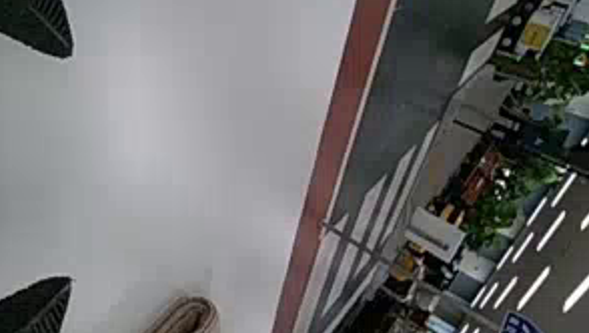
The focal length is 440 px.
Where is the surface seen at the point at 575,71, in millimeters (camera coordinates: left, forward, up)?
(-4990, 8332, 1705)

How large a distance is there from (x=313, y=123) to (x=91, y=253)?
0.331 m

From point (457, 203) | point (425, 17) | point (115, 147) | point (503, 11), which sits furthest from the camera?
point (457, 203)

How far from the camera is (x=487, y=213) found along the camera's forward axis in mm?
9194

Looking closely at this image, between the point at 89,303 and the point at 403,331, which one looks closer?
the point at 89,303

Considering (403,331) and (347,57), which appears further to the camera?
(403,331)

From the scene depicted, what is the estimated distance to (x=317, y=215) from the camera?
142.08 inches

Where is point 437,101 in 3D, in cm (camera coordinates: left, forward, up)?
(-166.5, 533.9, 76.9)

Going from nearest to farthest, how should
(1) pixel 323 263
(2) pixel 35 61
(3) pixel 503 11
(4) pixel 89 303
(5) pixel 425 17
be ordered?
(2) pixel 35 61, (4) pixel 89 303, (5) pixel 425 17, (1) pixel 323 263, (3) pixel 503 11

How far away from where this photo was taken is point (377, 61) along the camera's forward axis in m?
3.144

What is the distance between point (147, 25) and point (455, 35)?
4.922m

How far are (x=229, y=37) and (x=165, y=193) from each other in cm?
14.3

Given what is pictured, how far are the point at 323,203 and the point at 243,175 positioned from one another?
10.393 ft

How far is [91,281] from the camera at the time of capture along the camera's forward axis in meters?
0.337

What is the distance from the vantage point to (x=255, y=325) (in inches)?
30.88

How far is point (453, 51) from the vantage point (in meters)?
4.879

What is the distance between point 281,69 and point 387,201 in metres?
5.276

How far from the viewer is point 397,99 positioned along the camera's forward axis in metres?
3.945

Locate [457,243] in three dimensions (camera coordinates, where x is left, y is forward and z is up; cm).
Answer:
(-246.3, 694.4, -118.2)

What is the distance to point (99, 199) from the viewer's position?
302 mm

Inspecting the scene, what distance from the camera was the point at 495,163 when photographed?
9.411 m

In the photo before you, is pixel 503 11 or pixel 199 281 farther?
pixel 503 11

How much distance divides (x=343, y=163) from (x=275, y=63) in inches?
122.71
